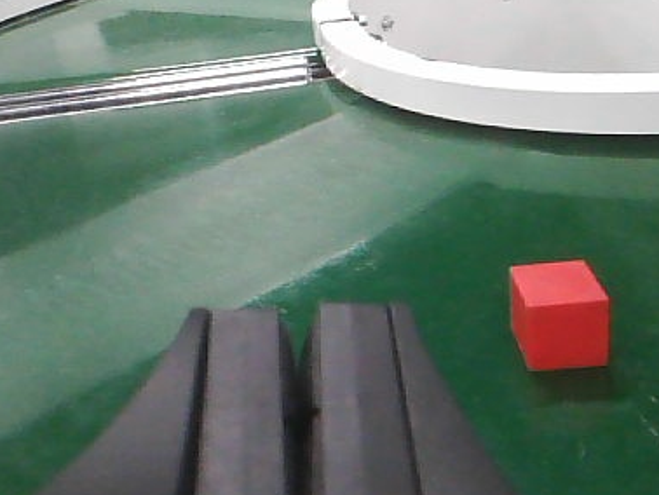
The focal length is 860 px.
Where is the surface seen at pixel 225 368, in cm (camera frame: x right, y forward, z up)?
(-1.2, 10.5, -1.4)

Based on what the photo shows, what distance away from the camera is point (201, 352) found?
0.107m

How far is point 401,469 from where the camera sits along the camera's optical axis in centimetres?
9.1

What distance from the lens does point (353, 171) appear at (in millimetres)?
616

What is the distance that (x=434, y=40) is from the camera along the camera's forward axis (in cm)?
114.1

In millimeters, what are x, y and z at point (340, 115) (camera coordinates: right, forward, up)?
(10, 722, 111)

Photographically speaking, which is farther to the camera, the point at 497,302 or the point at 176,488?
the point at 497,302

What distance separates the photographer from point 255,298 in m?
0.478

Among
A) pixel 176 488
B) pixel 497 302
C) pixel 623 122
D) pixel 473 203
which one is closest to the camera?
pixel 176 488

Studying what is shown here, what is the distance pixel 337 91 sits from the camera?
782 mm

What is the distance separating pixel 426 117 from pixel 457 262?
0.767 ft

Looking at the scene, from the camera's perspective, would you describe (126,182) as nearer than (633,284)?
No

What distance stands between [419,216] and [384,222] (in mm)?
23

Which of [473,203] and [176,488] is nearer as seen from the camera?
[176,488]

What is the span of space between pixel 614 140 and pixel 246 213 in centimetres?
26.8

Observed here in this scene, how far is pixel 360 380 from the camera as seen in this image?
103 millimetres

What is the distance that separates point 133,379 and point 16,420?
5.5 cm

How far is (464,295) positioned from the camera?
0.461 m

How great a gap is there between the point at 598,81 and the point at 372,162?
17.2 cm

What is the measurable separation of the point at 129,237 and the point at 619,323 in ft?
0.982

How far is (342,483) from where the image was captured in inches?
3.49

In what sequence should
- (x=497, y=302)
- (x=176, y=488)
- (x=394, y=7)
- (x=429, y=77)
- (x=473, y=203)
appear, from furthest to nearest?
(x=394, y=7)
(x=429, y=77)
(x=473, y=203)
(x=497, y=302)
(x=176, y=488)

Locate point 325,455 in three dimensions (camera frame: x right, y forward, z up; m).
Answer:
(-0.001, 0.092, -0.021)
